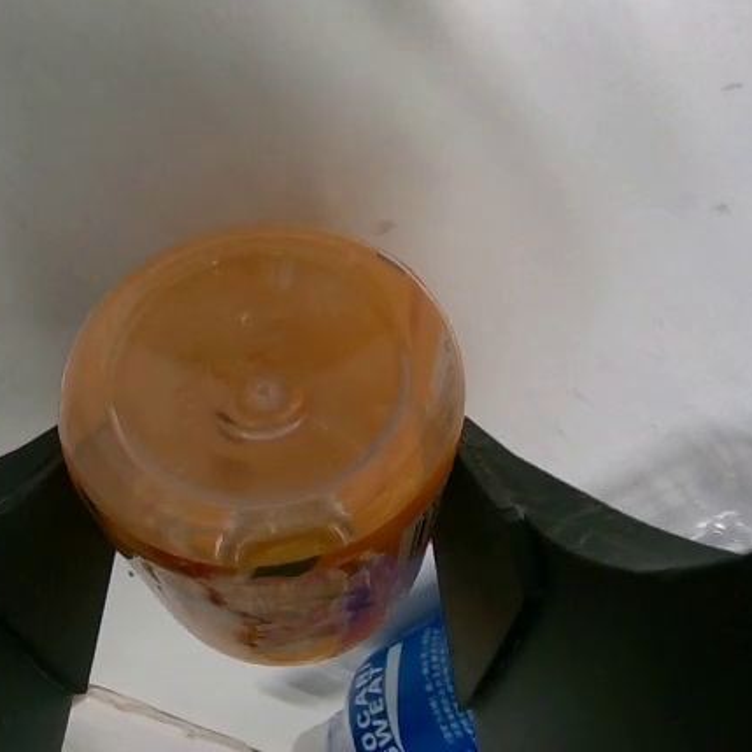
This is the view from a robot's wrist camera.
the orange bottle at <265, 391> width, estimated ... 61 millimetres
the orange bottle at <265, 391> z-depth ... 108 millimetres
